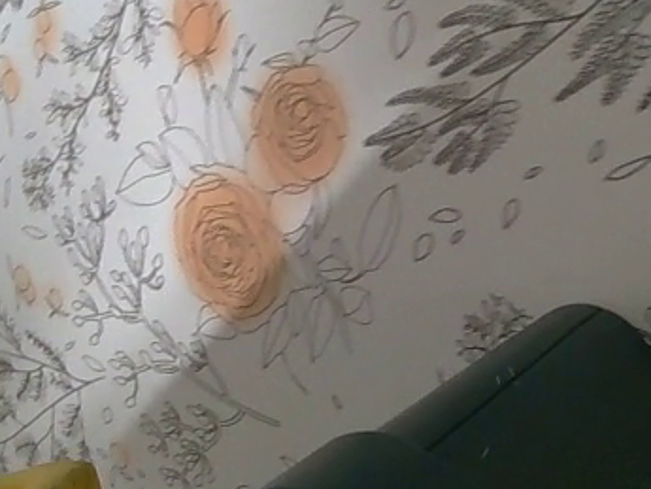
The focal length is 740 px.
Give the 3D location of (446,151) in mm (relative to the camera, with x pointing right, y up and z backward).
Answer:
(23, 18, -140)

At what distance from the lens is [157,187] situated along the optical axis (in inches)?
7.92

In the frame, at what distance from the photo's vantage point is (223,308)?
0.19 meters

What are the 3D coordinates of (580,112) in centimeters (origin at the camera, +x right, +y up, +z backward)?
(4.3, 2.2, -12.2)

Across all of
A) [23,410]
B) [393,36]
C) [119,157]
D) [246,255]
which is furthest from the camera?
[23,410]

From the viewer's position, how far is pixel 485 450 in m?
0.09

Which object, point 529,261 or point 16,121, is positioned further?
point 16,121

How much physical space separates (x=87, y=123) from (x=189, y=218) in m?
0.05

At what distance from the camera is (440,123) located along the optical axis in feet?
0.46

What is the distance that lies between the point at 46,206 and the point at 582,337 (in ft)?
0.59

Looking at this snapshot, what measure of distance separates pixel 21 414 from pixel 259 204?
0.16 metres

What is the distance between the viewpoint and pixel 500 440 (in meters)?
0.09

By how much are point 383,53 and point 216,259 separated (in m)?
0.07

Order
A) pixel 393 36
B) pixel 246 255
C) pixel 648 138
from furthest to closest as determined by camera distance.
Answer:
pixel 246 255 → pixel 393 36 → pixel 648 138

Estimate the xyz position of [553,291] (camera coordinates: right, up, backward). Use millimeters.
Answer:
(42, -9, -132)

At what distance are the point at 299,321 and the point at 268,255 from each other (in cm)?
1.7

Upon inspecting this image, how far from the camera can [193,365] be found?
208mm

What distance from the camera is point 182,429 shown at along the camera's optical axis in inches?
8.60

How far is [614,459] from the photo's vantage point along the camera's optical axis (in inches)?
3.93

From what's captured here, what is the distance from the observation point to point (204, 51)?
17.8 cm

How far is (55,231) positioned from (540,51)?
17.1 cm

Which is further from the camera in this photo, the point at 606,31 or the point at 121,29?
the point at 121,29

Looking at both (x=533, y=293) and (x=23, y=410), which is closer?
(x=533, y=293)
